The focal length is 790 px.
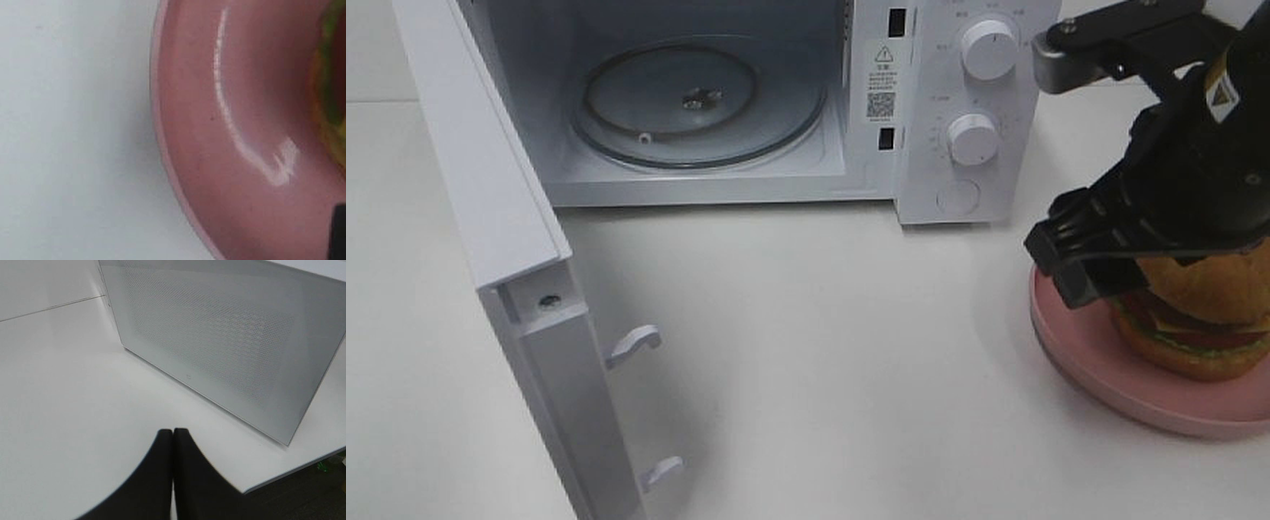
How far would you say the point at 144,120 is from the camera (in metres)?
0.29

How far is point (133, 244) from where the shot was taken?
11.48 inches

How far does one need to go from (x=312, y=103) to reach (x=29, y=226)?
0.11 meters

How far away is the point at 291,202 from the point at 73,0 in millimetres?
106

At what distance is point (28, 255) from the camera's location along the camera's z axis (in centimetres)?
28.7

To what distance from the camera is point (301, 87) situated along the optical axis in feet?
0.93

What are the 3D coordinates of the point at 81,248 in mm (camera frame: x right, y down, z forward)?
(-33, 43, 289)

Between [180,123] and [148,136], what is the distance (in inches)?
0.78

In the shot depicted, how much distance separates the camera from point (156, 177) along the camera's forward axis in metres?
0.29

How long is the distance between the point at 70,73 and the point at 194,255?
0.08m

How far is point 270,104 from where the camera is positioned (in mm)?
283

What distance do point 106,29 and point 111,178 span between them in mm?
54

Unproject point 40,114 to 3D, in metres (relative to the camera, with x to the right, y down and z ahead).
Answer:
(-0.047, -0.006, 0.282)

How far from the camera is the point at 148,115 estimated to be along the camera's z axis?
0.29m

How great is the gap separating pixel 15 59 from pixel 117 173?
2.15 inches

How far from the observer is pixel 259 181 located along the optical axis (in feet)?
0.93

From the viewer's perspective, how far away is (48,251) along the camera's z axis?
288mm

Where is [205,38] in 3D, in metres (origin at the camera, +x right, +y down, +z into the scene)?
(0.011, -0.032, 0.275)
